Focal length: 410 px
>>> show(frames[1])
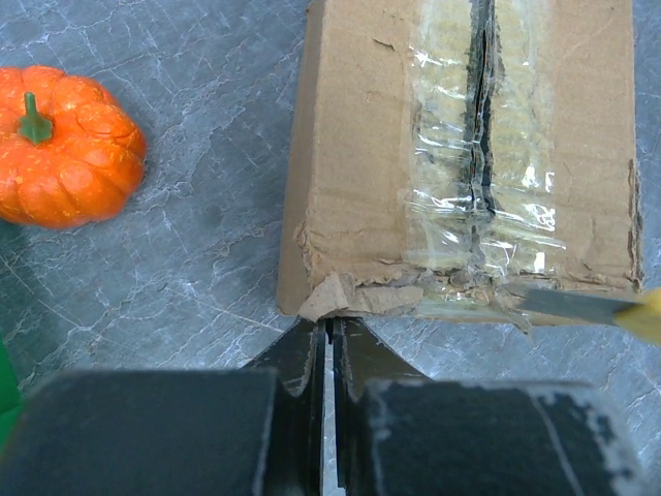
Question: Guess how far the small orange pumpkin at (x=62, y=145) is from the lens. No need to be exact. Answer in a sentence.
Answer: The depth is 18 cm.

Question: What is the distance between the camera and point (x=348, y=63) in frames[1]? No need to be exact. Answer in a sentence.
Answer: I'd say 13 cm.

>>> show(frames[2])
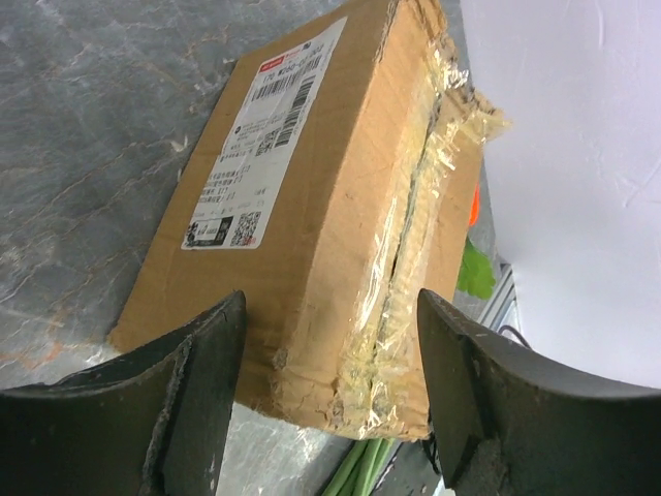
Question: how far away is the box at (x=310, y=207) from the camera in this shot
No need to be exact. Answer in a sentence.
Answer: I'd say 15 cm.

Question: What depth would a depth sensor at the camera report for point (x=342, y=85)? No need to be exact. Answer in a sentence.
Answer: Its depth is about 17 cm.

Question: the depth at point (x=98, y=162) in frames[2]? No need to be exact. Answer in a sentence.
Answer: That's 21 cm.

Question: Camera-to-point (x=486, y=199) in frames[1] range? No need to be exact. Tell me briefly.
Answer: Roughly 13 cm.

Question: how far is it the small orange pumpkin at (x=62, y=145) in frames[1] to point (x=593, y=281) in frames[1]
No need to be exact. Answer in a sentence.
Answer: I get 22 cm.

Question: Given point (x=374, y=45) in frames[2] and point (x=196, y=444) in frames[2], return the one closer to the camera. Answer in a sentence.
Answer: Point (x=196, y=444) in frames[2] is nearer.

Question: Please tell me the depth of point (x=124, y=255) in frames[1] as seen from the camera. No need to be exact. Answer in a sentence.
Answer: It's roughly 23 cm from the lens.

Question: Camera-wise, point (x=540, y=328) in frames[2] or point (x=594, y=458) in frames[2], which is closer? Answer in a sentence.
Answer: The closer one is point (x=594, y=458) in frames[2].

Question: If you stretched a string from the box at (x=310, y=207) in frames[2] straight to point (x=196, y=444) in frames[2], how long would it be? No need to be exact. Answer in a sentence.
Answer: The distance is about 9 cm.

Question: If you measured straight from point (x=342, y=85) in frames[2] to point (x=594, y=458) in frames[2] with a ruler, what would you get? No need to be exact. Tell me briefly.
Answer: Around 16 cm, point to point.

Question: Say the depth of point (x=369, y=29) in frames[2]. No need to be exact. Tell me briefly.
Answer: Approximately 18 cm.

